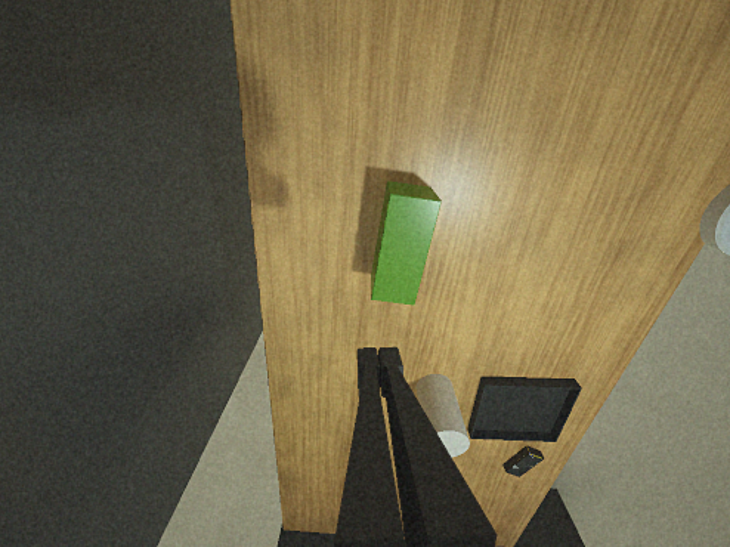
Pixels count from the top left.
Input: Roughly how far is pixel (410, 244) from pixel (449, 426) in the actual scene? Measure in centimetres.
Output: 23.9 centimetres
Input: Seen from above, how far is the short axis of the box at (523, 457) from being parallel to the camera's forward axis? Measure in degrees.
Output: 63°
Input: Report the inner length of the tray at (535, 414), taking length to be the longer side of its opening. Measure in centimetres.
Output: 12.9 centimetres
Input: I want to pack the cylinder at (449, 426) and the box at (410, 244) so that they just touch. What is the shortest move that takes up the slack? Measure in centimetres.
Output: 16.5 centimetres
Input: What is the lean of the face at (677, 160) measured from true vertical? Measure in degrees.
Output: 90°
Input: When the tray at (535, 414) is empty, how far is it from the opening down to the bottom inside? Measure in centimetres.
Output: 1.4 centimetres
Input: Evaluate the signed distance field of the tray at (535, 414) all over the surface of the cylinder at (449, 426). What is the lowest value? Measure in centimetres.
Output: 3.8 centimetres
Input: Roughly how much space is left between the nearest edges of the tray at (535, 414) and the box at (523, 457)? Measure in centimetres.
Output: 3.5 centimetres
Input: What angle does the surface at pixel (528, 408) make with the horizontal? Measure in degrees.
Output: 0°
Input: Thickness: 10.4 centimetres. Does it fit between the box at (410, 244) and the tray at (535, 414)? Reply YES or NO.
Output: YES
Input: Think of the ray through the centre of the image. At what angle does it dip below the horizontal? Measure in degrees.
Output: 61°
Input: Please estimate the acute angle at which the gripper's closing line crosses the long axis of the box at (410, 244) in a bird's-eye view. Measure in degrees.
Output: 82°
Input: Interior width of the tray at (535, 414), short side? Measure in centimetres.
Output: 11.5 centimetres
